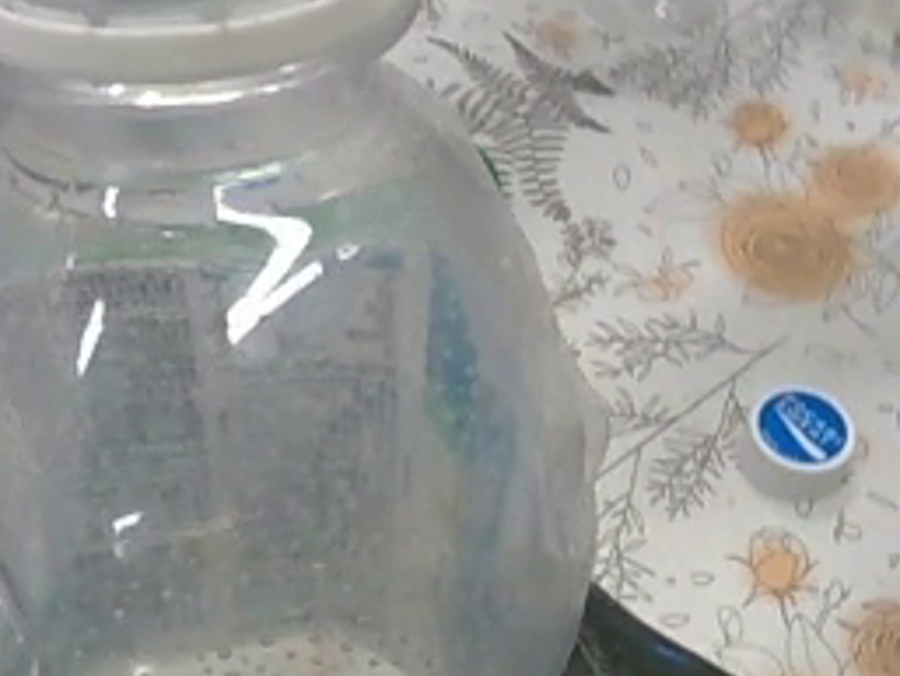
Suppose someone at the camera is told the bottle located at (243, 429) is leftward of the cap located at (796, 446). Were they told the truth?
Answer: yes
Assuming they are the same real size, which would fill less of this camera's frame, the cap located at (796, 446) or the bottle located at (243, 429)?
Answer: the cap
Panning which way, left or right, would be sensible if you want the bottle located at (243, 429) centred in the shot?
Answer: left
